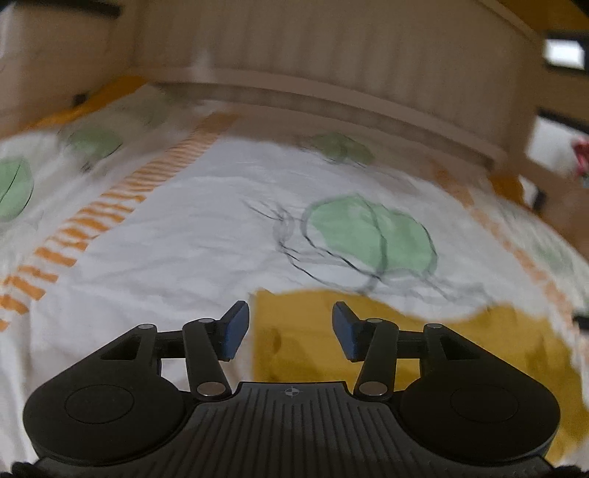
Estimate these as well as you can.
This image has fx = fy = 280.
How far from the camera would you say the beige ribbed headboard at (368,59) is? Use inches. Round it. 34 in
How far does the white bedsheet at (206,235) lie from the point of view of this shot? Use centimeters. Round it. 34 cm
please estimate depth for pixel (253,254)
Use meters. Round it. 0.32 m
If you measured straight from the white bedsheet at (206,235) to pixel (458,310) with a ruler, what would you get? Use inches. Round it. 13 in
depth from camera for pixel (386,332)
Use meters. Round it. 0.09 m
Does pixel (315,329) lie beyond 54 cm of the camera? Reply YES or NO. NO
